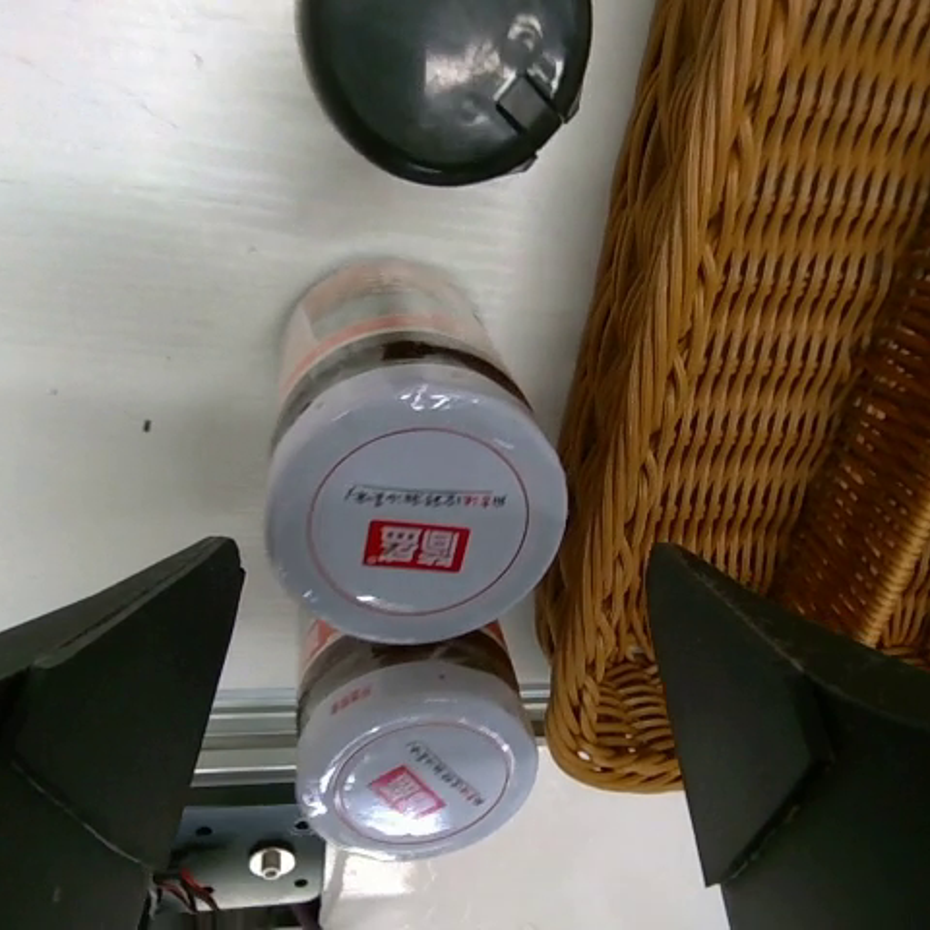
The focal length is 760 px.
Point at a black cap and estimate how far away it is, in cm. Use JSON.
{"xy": [442, 68], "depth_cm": 10.1}
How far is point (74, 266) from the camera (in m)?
0.204
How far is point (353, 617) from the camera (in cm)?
16.0
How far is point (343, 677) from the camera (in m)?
0.185
